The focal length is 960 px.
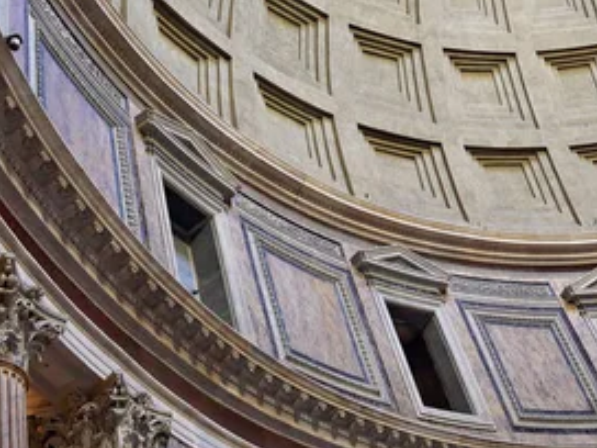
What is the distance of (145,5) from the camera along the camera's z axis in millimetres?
16541

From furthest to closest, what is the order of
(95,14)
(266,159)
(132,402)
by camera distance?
(266,159), (95,14), (132,402)

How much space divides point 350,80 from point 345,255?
17.2 ft

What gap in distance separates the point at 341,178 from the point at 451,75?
5.31m

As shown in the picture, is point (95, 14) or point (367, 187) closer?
point (95, 14)

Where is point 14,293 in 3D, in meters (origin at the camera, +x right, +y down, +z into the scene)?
(-2.49, 0.61, 8.31)

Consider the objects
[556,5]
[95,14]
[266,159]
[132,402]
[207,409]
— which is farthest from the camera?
[556,5]

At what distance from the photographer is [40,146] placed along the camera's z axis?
9.40 meters

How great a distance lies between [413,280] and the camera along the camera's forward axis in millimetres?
18140

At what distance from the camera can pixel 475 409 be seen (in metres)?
16.2

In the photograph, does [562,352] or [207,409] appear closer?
[207,409]

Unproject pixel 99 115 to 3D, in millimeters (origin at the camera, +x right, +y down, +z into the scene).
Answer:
(-2746, -1500, 13156)

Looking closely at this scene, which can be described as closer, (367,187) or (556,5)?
(367,187)

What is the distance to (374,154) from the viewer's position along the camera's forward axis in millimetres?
20661

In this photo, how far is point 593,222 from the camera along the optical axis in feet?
71.5

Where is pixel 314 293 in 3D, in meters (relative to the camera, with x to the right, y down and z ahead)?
(0.27, 1.16, 16.08)

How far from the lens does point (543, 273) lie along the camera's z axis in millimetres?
20331

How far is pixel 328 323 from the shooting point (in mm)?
15645

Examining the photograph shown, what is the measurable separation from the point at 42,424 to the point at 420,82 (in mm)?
15021

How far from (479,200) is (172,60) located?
8087 millimetres

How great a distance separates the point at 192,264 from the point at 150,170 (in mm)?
1585

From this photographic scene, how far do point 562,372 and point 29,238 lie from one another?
1188 cm

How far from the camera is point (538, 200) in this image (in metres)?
22.1
